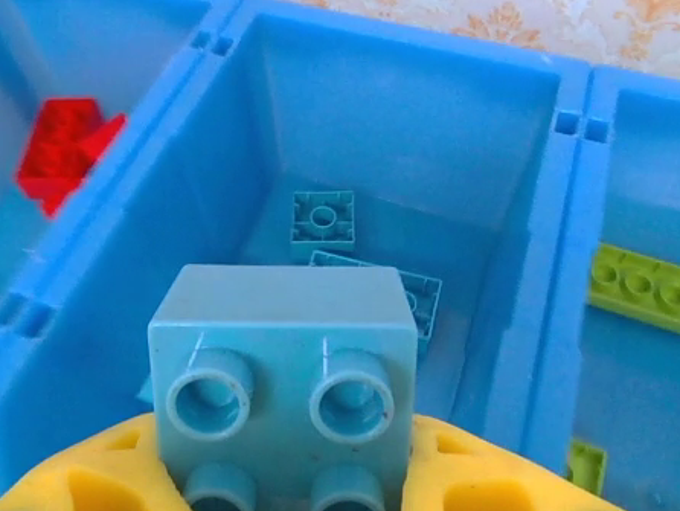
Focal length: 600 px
Say the depth of the surface at (456, 398). Answer in centimetres.
Answer:
The surface at (456, 398) is at a depth of 27.2 centimeters.
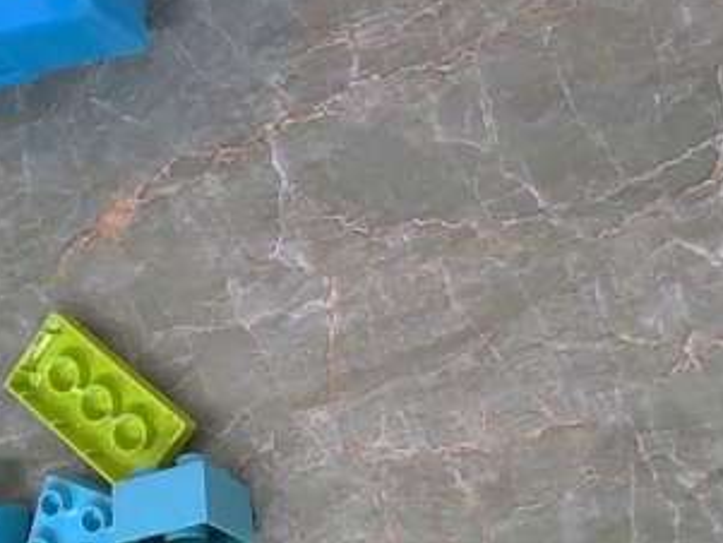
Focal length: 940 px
Say the depth of the surface at (284, 359). Answer in centimetres.
Answer:
The surface at (284, 359) is at a depth of 30.2 centimeters.
